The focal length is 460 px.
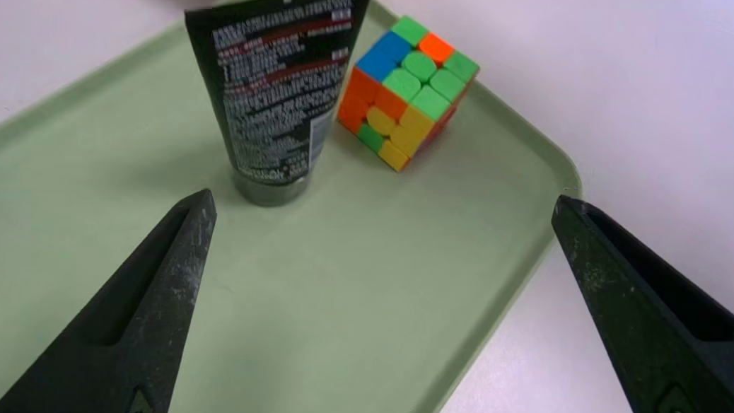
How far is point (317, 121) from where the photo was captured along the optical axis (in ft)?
0.71

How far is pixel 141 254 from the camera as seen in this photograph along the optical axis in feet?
0.30

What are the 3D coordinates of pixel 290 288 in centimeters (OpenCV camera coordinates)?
(-4.1, 4.4, 24.5)

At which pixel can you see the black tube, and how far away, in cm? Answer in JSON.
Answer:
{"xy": [281, 97], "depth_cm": 19.4}

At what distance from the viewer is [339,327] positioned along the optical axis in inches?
9.52

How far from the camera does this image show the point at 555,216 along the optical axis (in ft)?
0.41

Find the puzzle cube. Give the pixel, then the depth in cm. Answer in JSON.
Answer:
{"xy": [409, 90], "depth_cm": 25.0}

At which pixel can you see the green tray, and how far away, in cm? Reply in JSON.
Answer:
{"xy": [72, 177], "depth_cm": 24.1}

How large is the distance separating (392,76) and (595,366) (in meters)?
0.20

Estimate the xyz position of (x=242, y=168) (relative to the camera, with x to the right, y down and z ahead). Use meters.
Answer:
(-0.062, -0.019, 0.226)

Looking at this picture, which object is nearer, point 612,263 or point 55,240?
point 612,263

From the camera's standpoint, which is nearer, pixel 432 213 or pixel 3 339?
pixel 3 339

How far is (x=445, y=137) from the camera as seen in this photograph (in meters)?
0.32

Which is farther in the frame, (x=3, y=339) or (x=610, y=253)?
(x=3, y=339)

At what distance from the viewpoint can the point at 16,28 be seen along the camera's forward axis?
0.28 metres

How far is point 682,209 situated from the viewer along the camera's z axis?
34.1 centimetres

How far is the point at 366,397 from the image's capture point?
0.754 ft

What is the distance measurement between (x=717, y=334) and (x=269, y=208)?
0.22 meters

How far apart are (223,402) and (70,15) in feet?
0.86

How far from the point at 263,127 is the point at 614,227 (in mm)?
142
